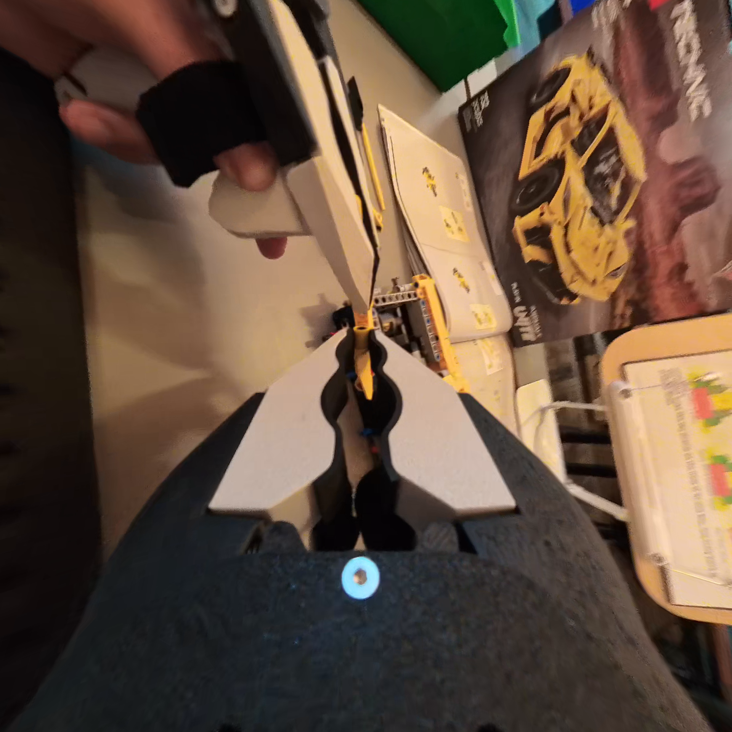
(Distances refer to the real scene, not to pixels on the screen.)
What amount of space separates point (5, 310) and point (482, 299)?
1.364 ft

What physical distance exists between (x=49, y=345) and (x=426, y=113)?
482mm

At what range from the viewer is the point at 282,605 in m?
0.046

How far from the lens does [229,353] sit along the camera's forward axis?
0.616ft

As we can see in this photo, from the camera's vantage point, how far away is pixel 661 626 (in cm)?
167.4

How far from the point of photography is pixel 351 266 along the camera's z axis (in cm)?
12.8

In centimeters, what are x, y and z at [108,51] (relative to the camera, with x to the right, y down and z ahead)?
(-9.5, -11.7, 11.4)

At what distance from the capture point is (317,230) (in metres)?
0.117

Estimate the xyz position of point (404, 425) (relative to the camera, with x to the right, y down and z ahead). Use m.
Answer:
(0.011, 0.016, 0.084)

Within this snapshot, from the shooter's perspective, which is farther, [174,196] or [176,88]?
[174,196]

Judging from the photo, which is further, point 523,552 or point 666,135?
point 666,135

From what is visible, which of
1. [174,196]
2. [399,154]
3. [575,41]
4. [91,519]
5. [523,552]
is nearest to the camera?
[523,552]

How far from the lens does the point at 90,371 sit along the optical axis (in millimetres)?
143

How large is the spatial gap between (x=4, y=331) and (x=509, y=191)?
1.782 ft

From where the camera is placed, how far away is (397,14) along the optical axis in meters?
0.346

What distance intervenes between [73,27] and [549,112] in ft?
1.653

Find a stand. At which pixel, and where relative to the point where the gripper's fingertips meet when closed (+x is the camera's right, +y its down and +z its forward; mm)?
[673,455], offset (361, 120, 208)

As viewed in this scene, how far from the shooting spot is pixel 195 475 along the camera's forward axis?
0.070 metres
